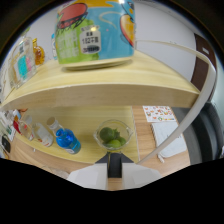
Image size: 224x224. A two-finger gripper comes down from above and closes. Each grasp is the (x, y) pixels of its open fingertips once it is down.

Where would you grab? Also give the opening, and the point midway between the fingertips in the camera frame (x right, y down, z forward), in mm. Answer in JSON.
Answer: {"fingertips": [[53, 140], [67, 125]], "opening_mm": 39, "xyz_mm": [-87, 34, 127]}

